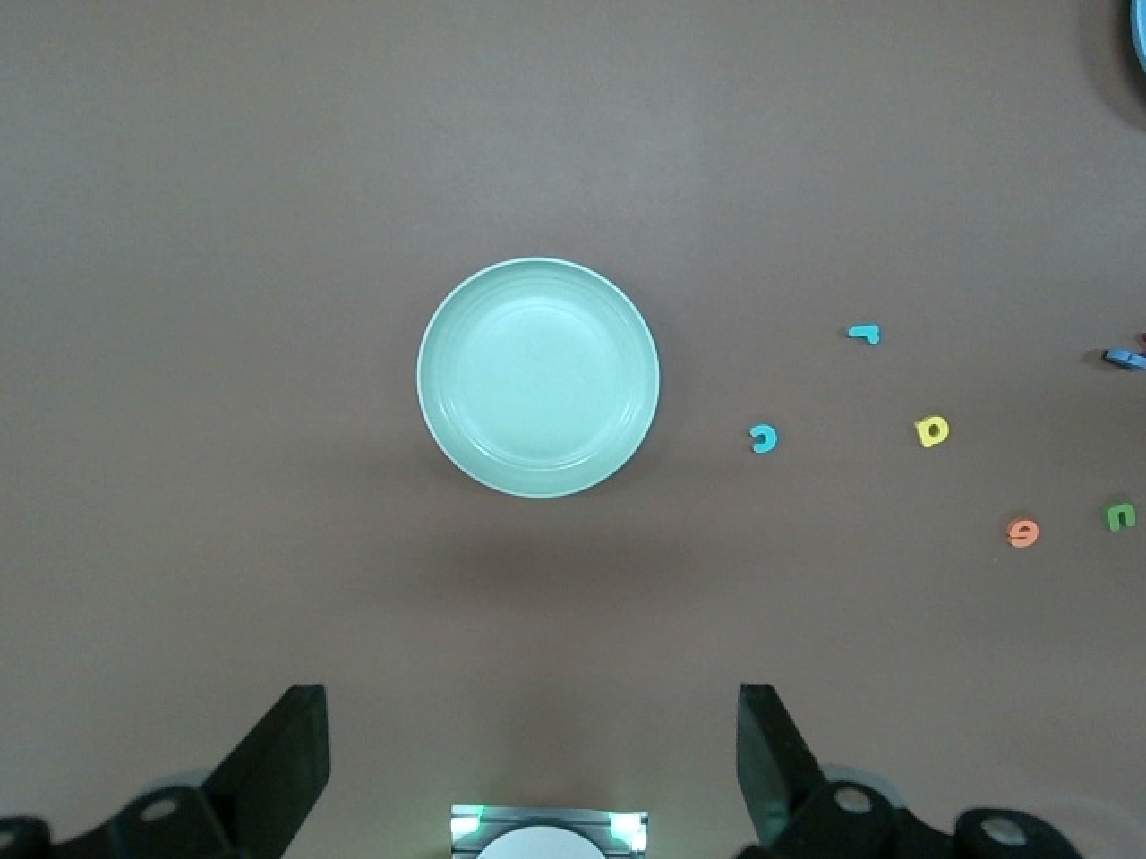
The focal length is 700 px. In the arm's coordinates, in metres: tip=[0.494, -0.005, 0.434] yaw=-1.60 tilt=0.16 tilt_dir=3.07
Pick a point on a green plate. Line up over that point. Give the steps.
Green plate: at (539, 371)
Where the gripper would land: (568, 384)
Error right in the picture ≈ -0.024 m
Error up in the picture ≈ 0.011 m
Picture right, in the arm's axes = (cos(yaw), sin(yaw)) = (cos(-1.60), sin(-1.60)) = (-0.029, -1.000)
Picture up, in the arm's axes = (-sin(yaw), cos(yaw)) = (1.000, -0.029)
Move = error right × picture right + error up × picture up = -0.024 × (-0.029, -1.000) + 0.011 × (1.000, -0.029) = (0.012, 0.024) m
Target = tip + move = (0.494, -0.005) + (0.012, 0.024) = (0.506, 0.019) m
Distance to move = √(0.012² + 0.024²) = 0.027 m
Lined up before moving (within 0.02 m)? 0.027 ≥ 0.02, so no
